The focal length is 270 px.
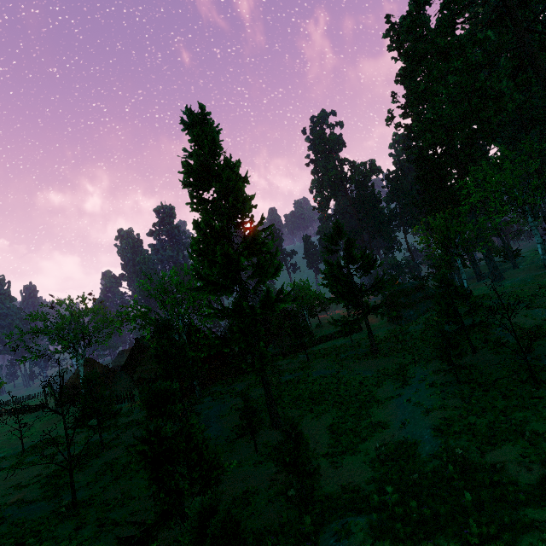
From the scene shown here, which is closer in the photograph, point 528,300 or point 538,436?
point 538,436

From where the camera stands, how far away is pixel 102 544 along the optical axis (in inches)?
439

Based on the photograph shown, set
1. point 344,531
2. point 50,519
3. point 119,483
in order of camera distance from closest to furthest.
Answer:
1. point 344,531
2. point 50,519
3. point 119,483

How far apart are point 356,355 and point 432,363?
893cm

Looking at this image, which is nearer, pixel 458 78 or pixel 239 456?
pixel 239 456

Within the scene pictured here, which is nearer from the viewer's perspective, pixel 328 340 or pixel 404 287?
pixel 404 287

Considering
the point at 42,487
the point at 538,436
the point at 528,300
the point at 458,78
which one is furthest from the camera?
the point at 458,78

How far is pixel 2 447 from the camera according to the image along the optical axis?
96.2ft

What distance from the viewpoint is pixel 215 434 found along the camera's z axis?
65.3 feet

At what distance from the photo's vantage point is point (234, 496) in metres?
12.9

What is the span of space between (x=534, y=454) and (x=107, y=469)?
22.3 meters

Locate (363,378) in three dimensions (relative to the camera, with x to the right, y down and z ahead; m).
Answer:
(7.94, 9.20, 23.84)

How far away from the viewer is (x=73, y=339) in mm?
37531

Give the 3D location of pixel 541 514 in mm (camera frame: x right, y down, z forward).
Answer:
(6972, 6262, 7094)

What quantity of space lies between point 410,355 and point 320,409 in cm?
1020

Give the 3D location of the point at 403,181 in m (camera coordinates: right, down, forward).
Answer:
(32.32, -22.63, 67.38)

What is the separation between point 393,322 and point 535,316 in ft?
56.0

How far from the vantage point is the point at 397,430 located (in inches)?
598

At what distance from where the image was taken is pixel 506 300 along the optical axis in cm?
2636

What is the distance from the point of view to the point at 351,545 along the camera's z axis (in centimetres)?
762

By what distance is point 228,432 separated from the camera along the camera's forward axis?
19953mm

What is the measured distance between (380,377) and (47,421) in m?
42.2

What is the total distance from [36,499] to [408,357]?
89.8ft
